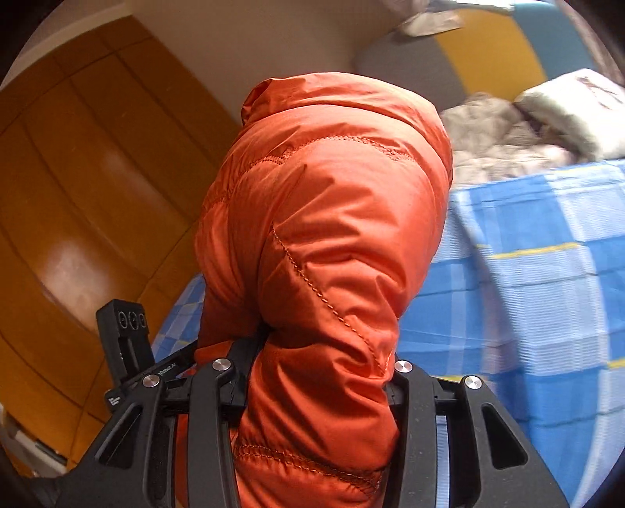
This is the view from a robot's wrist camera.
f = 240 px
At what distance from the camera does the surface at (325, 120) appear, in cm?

8.9 centimeters

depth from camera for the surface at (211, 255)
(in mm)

94 millimeters

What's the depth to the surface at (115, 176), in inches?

33.0 inches

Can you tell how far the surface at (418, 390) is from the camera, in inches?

2.5 inches

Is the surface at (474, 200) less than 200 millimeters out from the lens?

nope

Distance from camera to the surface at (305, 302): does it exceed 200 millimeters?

nope

